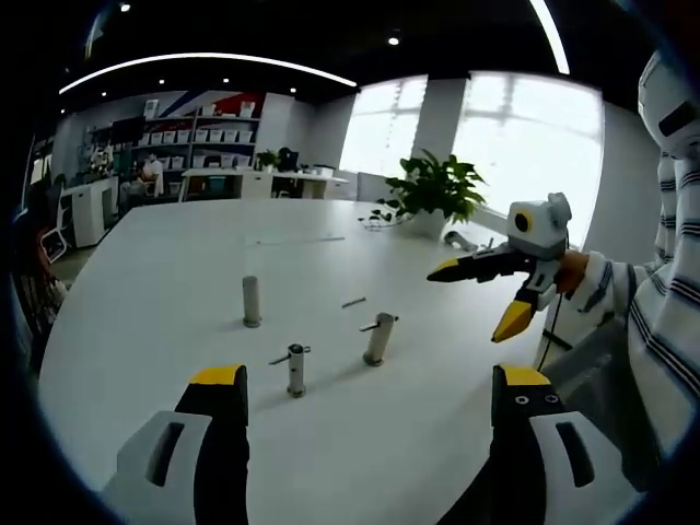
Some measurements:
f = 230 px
Length of the straight line joining pixel (372, 83) and pixel (299, 276)?
A: 4.42 m
B: 7.82 m
A
Length of the straight line joining pixel (230, 101) and pixel (491, 144)?
A: 18.67 m
B: 7.79 m
C: 12.06 m
D: 5.03 m
D
Length of the straight line joining pixel (405, 280) and pixel (260, 129)?
A: 11.06 m
B: 5.21 m
C: 2.46 m
B
If I'm looking through this camera, how far away is pixel (230, 101)?
A: 0.92 m
B: 3.38 m
C: 2.19 m
D: 1.42 m
B
Where along the depth axis is pixel (260, 129), counting from the camera?
A: 7.38 m
B: 4.02 m
C: 2.18 m
D: 1.19 m
B
I'm trying to figure out if pixel (491, 144) or pixel (405, 280) is closer to the camera. Which?
A: pixel (405, 280)
B: pixel (491, 144)
A
What is the depth value of pixel (299, 276)?
A: 0.86 m
B: 1.76 m
C: 0.42 m
C
How far into the scene is pixel (372, 83), counting from the camera?
A: 3.26 m
B: 1.57 m
A
